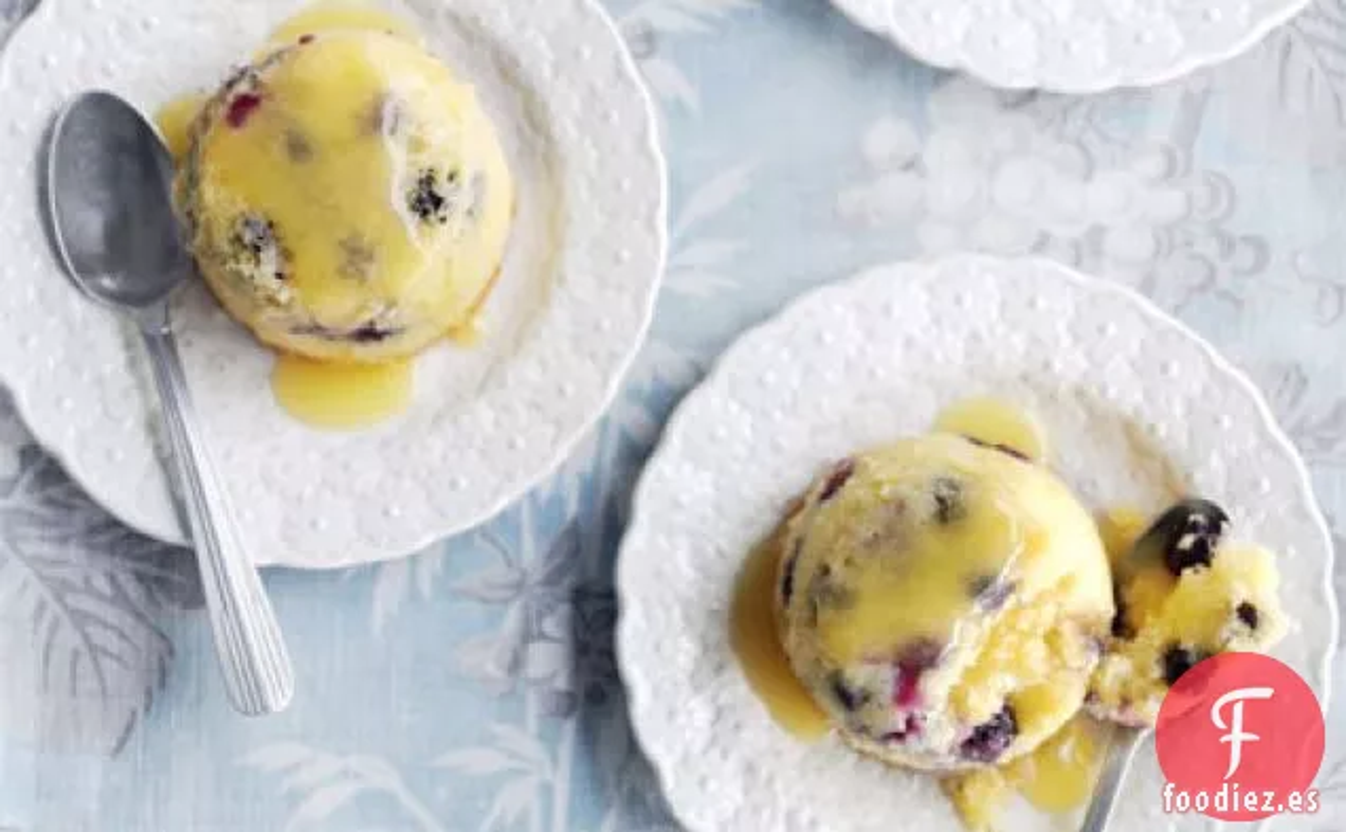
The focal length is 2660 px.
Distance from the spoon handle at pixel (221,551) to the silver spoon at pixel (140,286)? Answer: 7.6 centimeters
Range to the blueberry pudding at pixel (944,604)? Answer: Close to 70.7 centimeters.
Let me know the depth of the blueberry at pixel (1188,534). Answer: I'd say 73.6 centimeters.
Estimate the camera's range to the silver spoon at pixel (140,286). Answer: That's 73.2 centimeters.
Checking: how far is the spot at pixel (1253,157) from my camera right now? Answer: Depth: 80.3 centimeters.
